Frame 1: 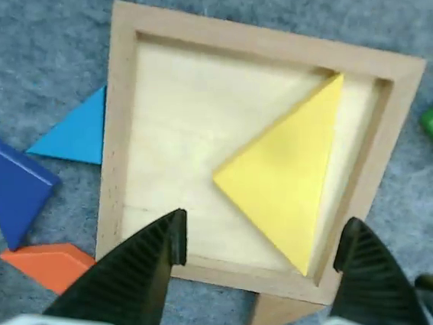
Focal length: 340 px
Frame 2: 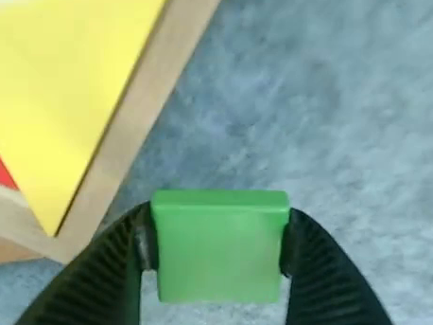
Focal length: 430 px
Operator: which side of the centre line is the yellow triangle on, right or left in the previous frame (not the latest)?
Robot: Right.
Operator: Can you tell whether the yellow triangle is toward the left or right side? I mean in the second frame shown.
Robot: Left.
